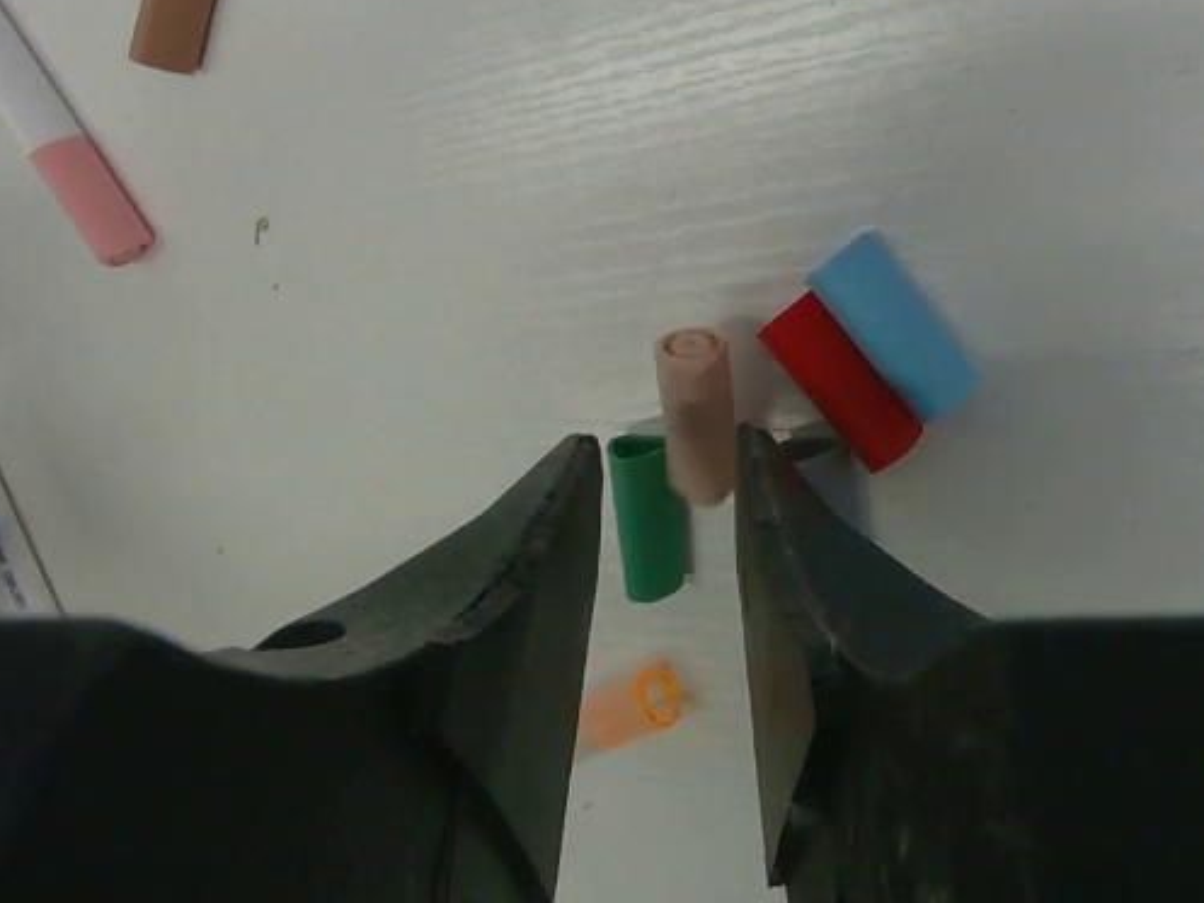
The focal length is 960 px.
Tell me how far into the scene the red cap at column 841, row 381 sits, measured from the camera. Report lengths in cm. Around 15.5cm.
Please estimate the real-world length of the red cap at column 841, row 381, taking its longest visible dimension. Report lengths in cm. Around 3.0cm.
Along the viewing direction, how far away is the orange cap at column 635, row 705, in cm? Around 19.5cm.
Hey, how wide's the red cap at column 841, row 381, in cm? Around 1.1cm.
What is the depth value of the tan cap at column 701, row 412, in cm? Around 16.2cm.
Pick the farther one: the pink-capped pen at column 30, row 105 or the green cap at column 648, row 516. The pink-capped pen.
